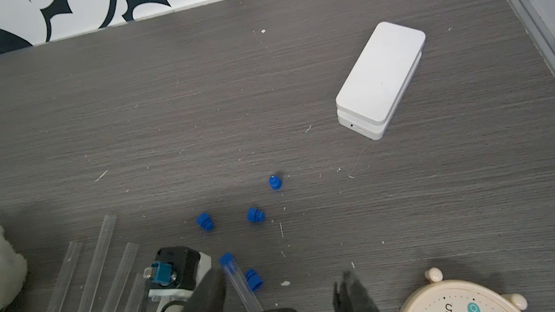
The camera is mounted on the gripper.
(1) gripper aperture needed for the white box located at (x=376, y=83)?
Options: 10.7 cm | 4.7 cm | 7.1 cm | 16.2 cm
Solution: 7.1 cm
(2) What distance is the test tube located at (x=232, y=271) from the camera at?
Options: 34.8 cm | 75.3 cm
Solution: 34.8 cm
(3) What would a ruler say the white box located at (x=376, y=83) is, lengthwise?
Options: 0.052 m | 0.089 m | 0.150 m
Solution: 0.150 m
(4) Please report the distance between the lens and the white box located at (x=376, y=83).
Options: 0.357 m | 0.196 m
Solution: 0.357 m
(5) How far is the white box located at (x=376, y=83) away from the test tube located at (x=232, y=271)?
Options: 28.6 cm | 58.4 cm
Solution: 28.6 cm
